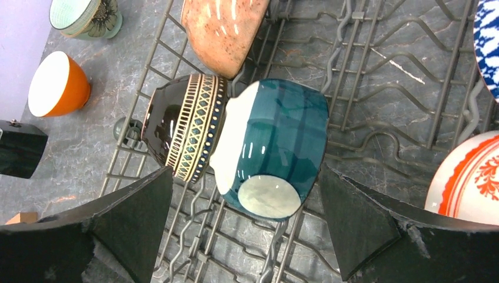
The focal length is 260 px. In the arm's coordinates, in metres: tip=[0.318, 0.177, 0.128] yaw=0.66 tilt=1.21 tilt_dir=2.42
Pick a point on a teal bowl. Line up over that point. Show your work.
Teal bowl: at (265, 159)
Going straight down, the gripper lands at: (252, 173)
Gap right in the image ≈ 0.008 m
Gap up in the image ≈ 0.007 m
Image right, in the arm's axes = (cos(yaw), sin(yaw)) = (cos(0.66), sin(0.66)) = (0.790, 0.613)
Image up, in the arm's axes = (-sin(yaw), cos(yaw)) = (-0.613, 0.790)
Move = gap right × image right + gap up × image up = 0.008 × (0.790, 0.613) + 0.007 × (-0.613, 0.790) = (0.002, 0.010) m
Goal = tip + move = (0.318, 0.177) + (0.002, 0.010) = (0.320, 0.187) m
Length of the move = √(0.002² + 0.010²) = 0.010 m
Lined up to begin with (within 0.02 m)? 0.010 < 0.02, so yes
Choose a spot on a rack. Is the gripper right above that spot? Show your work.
Rack: at (390, 128)
Going straight down, the gripper lands at: (252, 173)
Gap right in the image ≈ 0.085 m
Gap up in the image ≈ 0.049 m
Image right, in the arm's axes = (cos(yaw), sin(yaw)) = (cos(0.66), sin(0.66)) = (0.790, 0.613)
Image up, in the arm's axes = (-sin(yaw), cos(yaw)) = (-0.613, 0.790)
Move = gap right × image right + gap up × image up = 0.085 × (0.790, 0.613) + 0.049 × (-0.613, 0.790) = (0.037, 0.091) m
Goal = tip + move = (0.318, 0.177) + (0.037, 0.091) = (0.355, 0.268) m
Length of the move = √(0.037² + 0.091²) = 0.098 m
Lined up (within 0.02 m)? 0.098 ≥ 0.02, so no
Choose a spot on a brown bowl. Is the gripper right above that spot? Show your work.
Brown bowl: at (220, 22)
Going straight down, the gripper lands at: (252, 173)
Gap right in the image ≈ -0.028 m
Gap up in the image ≈ 0.124 m
Image right, in the arm's axes = (cos(yaw), sin(yaw)) = (cos(0.66), sin(0.66)) = (0.790, 0.613)
Image up, in the arm's axes = (-sin(yaw), cos(yaw)) = (-0.613, 0.790)
Move = gap right × image right + gap up × image up = -0.028 × (0.790, 0.613) + 0.124 × (-0.613, 0.790) = (-0.098, 0.081) m
Goal = tip + move = (0.318, 0.177) + (-0.098, 0.081) = (0.220, 0.258) m
Length of the move = √((-0.098)² + 0.081²) = 0.127 m
Lined up (within 0.02 m)? 0.127 ≥ 0.02, so no
